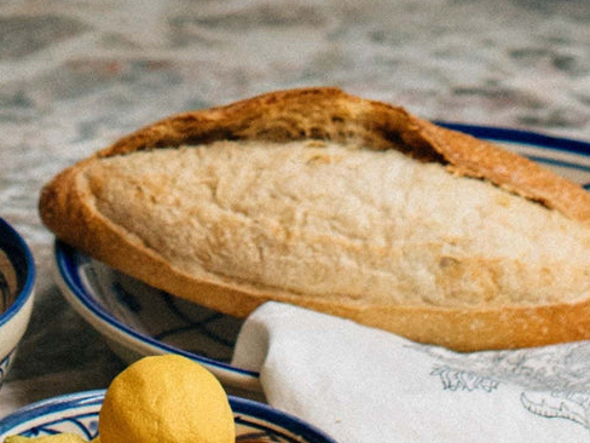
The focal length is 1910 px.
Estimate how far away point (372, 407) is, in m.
0.927
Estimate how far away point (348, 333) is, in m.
0.981
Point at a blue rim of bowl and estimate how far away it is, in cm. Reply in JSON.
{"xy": [97, 396], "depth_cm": 90.6}
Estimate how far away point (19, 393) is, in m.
1.048
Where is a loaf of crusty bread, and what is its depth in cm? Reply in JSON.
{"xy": [340, 219], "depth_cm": 102.9}
